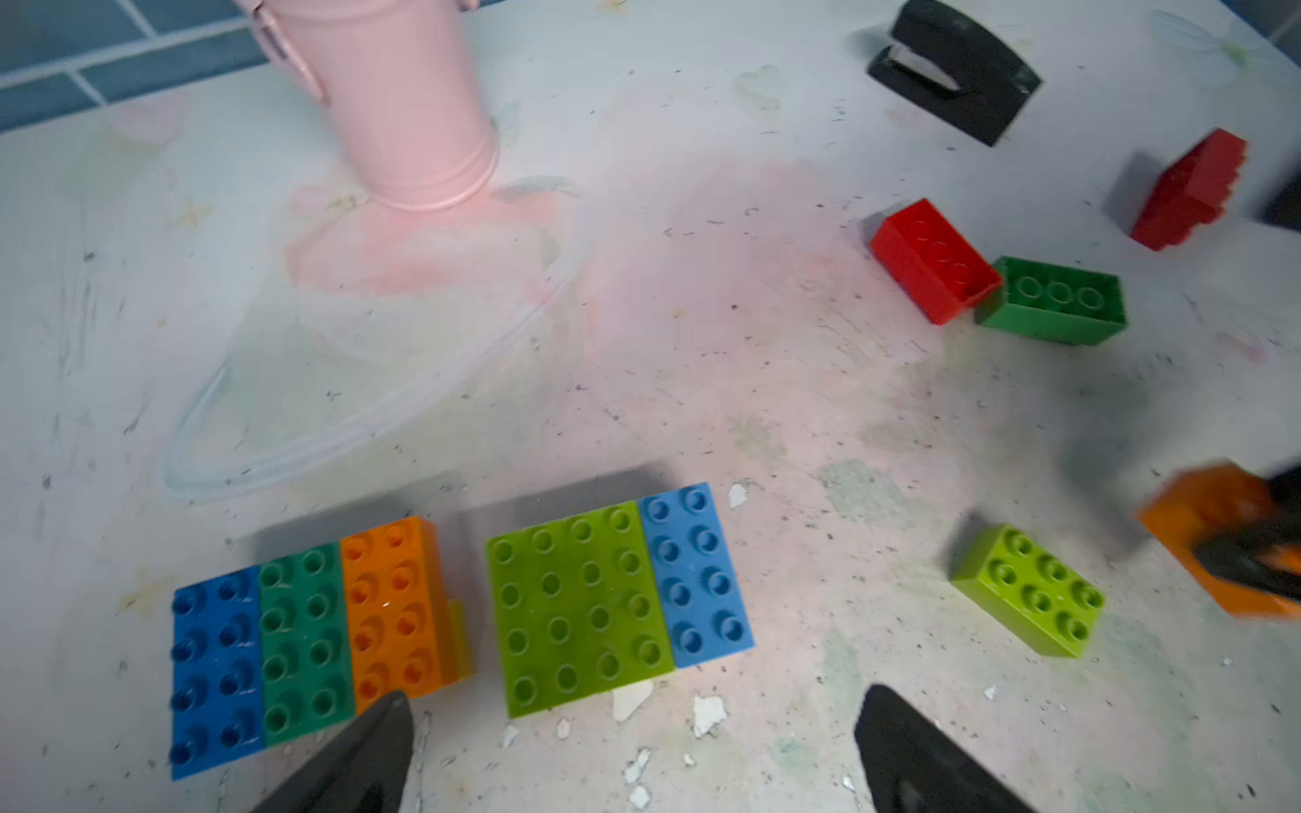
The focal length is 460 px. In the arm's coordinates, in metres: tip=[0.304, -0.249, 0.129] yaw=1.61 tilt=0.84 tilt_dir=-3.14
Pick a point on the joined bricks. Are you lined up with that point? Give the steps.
Joined bricks: at (585, 598)
Where the gripper would land, going straight down: (627, 663)
Gap right in the picture ≈ -0.017 m
Gap up in the picture ≈ 0.022 m
Picture right, in the arm's axes = (cos(yaw), sin(yaw)) = (cos(1.61), sin(1.61)) = (-0.039, 0.999)
Picture up, in the arm's axes = (-sin(yaw), cos(yaw)) = (-0.999, -0.039)
Move = gap right * picture right + gap up * picture up = -0.017 * (-0.039, 0.999) + 0.022 * (-0.999, -0.039) = (-0.021, -0.018) m
New position = tip + move = (0.304, -0.249) + (-0.021, -0.018) = (0.283, -0.267) m
Length of the move = sqrt((-0.021)^2 + (-0.018)^2) = 0.028 m
Lined up (within 0.02 m)? 0.028 >= 0.02, so no
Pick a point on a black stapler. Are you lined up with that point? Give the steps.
Black stapler: at (957, 68)
Where the gripper would land, going straight down: (627, 663)
Gap right in the picture ≈ 0.208 m
Gap up in the picture ≈ 0.318 m
Picture right, in the arm's axes = (cos(yaw), sin(yaw)) = (cos(1.61), sin(1.61)) = (-0.039, 0.999)
Picture up, in the arm's axes = (-sin(yaw), cos(yaw)) = (-0.999, -0.039)
Move = gap right * picture right + gap up * picture up = 0.208 * (-0.039, 0.999) + 0.318 * (-0.999, -0.039) = (-0.326, 0.195) m
New position = tip + move = (0.304, -0.249) + (-0.326, 0.195) = (-0.022, -0.054) m
Length of the move = sqrt((-0.326)^2 + 0.195^2) = 0.380 m
Lined up (within 0.02 m)? 0.380 >= 0.02, so no
